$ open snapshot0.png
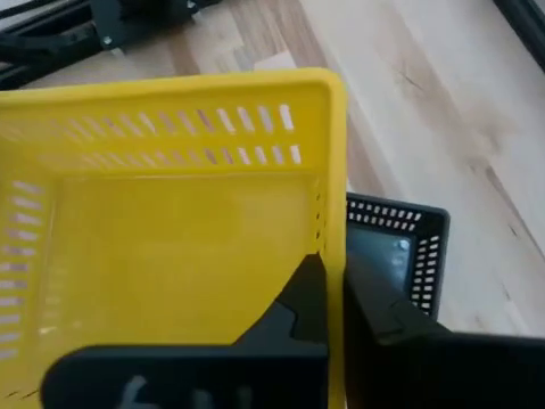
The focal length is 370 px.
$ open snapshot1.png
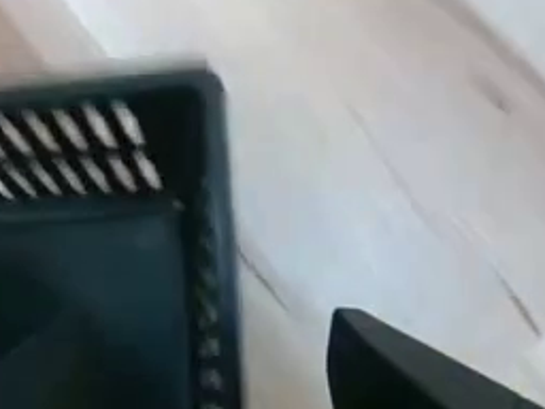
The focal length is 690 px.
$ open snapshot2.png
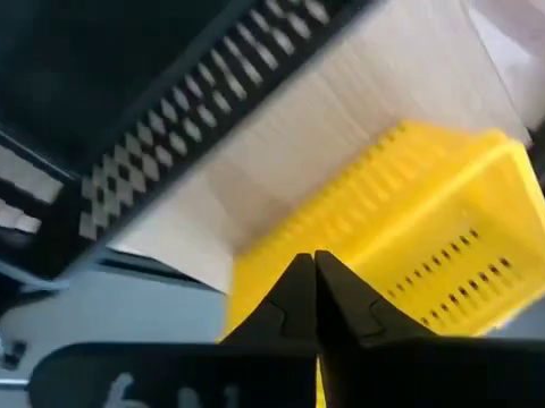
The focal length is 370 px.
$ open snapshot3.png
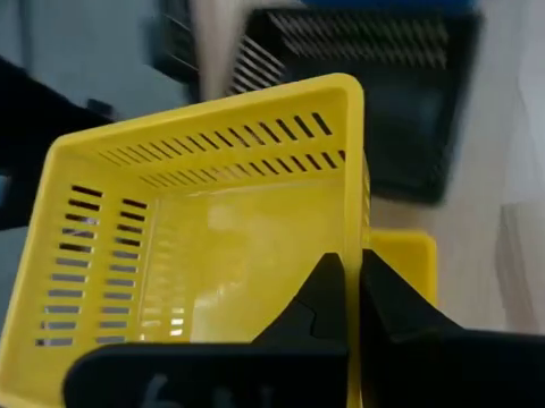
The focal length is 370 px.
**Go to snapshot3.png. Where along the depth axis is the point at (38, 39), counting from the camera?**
1815 mm

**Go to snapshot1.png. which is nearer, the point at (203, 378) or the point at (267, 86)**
The point at (203, 378)

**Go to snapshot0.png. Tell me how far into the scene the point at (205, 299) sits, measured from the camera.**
157 mm

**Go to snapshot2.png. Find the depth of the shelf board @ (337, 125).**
195 mm

